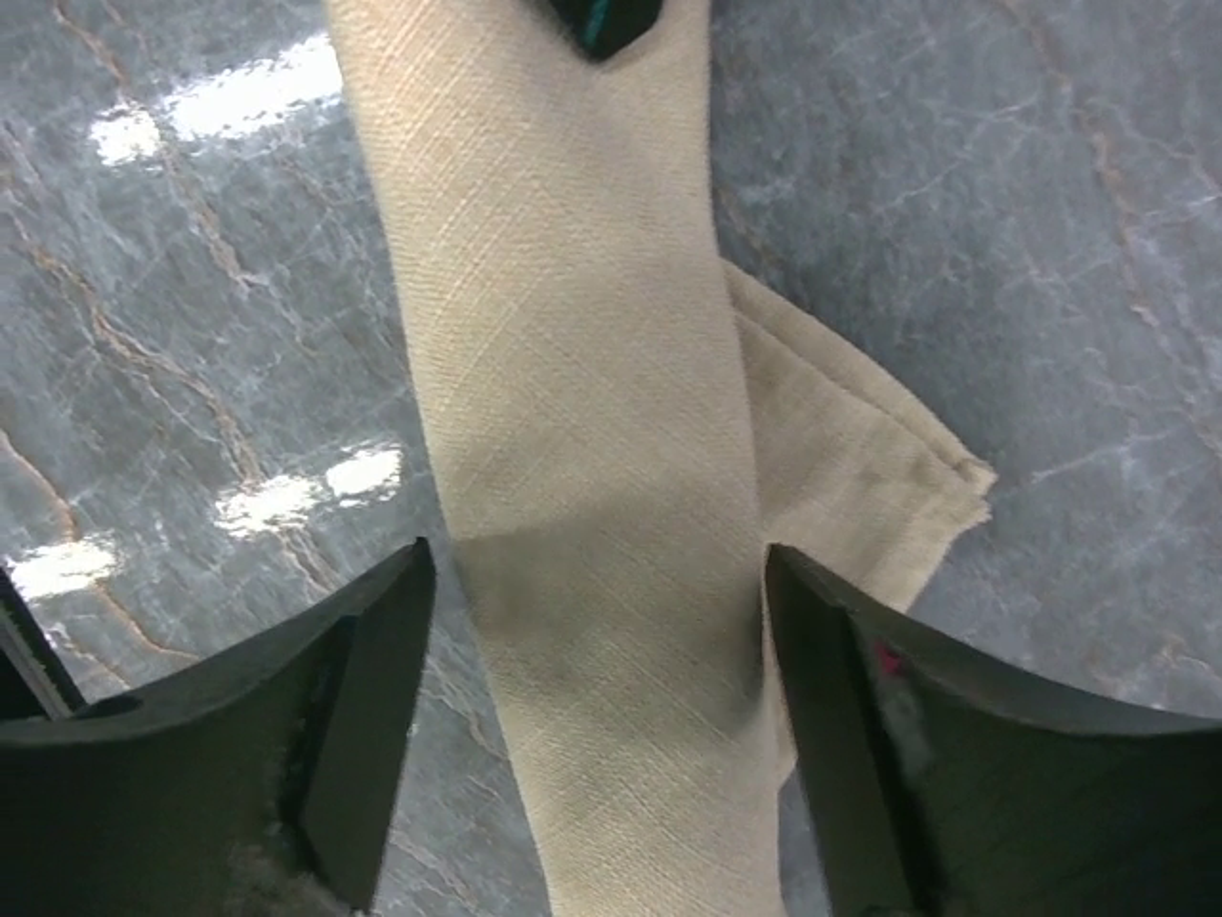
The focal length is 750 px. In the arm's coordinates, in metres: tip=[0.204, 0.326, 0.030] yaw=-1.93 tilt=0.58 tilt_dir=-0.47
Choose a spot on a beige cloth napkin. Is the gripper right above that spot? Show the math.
Beige cloth napkin: pixel (638, 415)
Going straight down, the gripper lands at: (597, 564)
Error right in the picture ≈ 0.006 m
Error up in the picture ≈ 0.034 m
Picture right, in the arm's axes = (cos(yaw), sin(yaw)) = (cos(-1.93), sin(-1.93)) = (-0.352, -0.936)
Picture up, in the arm's axes = (-sin(yaw), cos(yaw)) = (0.936, -0.352)
Move = error right × picture right + error up × picture up = 0.006 × (-0.352, -0.936) + 0.034 × (0.936, -0.352) = (0.030, -0.018) m
Target = tip + move = (0.204, 0.326) + (0.030, -0.018) = (0.234, 0.308) m
Length of the move = √(0.030² + (-0.018)²) = 0.035 m
Lined up (within 0.02 m)? 0.035 ≥ 0.02, so no
